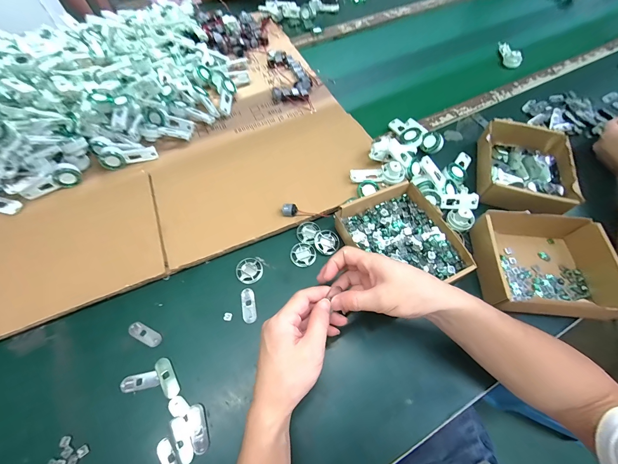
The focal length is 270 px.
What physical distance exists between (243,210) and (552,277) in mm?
497

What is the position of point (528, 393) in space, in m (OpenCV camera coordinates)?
(0.247, 0.182, 0.310)

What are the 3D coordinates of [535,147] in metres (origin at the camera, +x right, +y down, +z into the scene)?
(0.436, -0.163, 0.529)

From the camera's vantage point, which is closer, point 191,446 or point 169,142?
point 191,446

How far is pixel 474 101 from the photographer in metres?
0.62

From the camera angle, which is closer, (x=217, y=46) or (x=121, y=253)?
(x=121, y=253)

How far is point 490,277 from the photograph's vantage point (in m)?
0.39

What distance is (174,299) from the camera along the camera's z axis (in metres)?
0.40

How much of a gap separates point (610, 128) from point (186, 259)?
78.2 centimetres

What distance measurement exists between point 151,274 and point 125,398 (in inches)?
6.19

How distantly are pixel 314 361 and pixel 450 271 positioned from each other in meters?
0.23

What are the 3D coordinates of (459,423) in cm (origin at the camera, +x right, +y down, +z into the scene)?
(26.2, 33.2, 47.7)

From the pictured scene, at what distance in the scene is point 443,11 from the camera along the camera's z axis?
2.821 ft

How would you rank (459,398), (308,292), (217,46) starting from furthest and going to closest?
(217,46), (459,398), (308,292)

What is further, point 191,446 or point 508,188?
point 508,188

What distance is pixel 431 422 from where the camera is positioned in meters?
0.33

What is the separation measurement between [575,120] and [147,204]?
2.841ft

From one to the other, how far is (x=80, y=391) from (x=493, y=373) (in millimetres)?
509

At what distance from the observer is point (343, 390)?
0.34 m

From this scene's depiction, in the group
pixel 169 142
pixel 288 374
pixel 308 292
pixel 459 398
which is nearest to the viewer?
pixel 288 374

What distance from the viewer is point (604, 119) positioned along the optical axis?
22.58 inches

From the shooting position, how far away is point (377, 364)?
364 mm

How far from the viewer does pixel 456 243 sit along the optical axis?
40.5 cm
